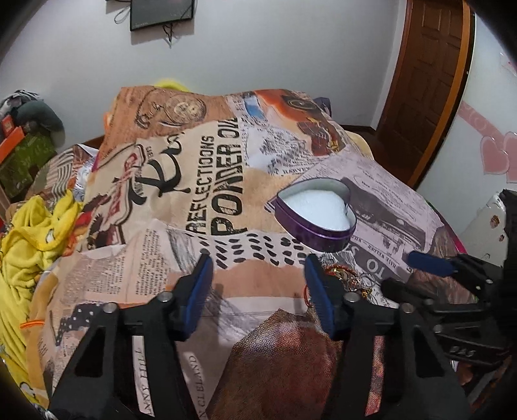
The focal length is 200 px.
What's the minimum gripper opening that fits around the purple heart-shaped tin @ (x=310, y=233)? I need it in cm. approx. 8.8 centimetres
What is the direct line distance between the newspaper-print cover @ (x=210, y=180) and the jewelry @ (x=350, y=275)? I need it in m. approx. 0.222 metres
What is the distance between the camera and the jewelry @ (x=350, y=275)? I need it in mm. approx. 190 millimetres
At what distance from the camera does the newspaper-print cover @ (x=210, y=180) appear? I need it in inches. approx. 11.1 inches
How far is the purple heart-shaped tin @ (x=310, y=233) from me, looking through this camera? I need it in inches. approx. 8.2 inches
